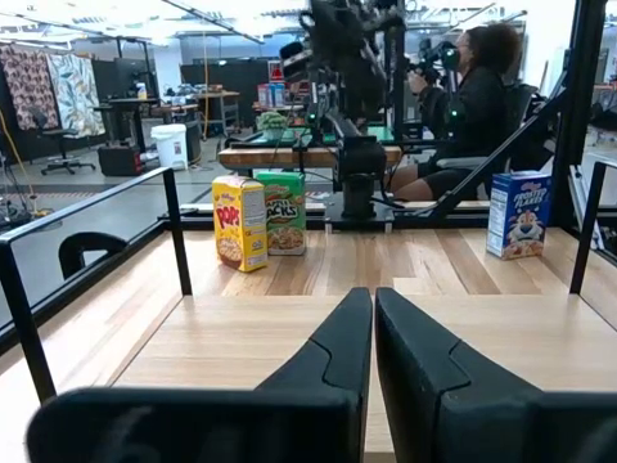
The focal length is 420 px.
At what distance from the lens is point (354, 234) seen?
2.437 feet

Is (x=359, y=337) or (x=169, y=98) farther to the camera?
(x=169, y=98)

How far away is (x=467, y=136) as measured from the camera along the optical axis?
1.768m

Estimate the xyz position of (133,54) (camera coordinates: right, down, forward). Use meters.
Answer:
(-1.850, -1.873, 4.548)

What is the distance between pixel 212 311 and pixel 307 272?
153 mm

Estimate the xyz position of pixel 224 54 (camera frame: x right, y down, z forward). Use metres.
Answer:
(-0.874, -1.852, 4.443)

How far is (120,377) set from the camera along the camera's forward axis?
40.0 centimetres

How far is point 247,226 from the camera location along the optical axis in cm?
59.9

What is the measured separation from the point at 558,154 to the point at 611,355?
1.361ft

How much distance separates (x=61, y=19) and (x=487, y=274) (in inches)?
192.04

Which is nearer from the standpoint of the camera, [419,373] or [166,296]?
[419,373]

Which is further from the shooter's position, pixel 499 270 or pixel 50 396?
pixel 499 270

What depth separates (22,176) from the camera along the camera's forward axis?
4.580 m

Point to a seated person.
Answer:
[477, 77]

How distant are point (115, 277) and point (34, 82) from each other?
14.451 ft

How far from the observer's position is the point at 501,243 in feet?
1.960

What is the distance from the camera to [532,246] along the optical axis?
23.76 inches

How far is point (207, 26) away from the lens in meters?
4.260
